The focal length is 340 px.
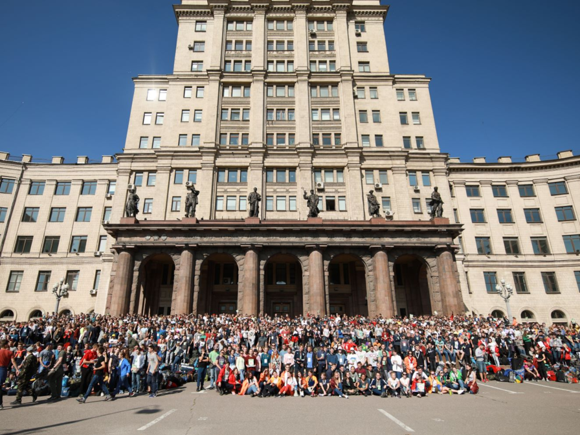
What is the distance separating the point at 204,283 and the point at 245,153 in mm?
15471

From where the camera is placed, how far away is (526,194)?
42242 mm

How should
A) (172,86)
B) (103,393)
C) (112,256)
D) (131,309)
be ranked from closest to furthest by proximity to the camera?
(103,393) < (131,309) < (112,256) < (172,86)

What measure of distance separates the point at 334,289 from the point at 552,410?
23.9 metres

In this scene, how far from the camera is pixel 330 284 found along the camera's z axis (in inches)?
1354

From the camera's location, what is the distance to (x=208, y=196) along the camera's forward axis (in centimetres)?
3587

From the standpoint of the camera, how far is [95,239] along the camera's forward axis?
36.8m

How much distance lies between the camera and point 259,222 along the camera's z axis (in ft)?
97.0

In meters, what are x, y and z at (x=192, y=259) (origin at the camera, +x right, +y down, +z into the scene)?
(-8.56, 3.67, 28.78)

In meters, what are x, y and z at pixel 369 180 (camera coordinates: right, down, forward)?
(8.81, -4.13, 38.78)

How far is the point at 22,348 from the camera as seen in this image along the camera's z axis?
48.0 feet

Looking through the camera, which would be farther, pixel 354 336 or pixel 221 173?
pixel 221 173

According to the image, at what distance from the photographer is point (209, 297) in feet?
107

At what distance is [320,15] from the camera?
153ft

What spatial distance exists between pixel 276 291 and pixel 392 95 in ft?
92.7

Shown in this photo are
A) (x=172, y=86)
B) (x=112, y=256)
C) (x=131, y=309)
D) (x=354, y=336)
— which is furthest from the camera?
(x=172, y=86)

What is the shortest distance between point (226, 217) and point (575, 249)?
38.2 m

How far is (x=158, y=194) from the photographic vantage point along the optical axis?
119 ft

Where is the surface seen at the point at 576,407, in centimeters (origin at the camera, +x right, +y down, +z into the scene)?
(907, 607, 1108)

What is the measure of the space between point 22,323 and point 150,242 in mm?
10651

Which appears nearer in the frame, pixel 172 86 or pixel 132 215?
pixel 132 215

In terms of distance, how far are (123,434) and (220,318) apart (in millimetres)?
17053
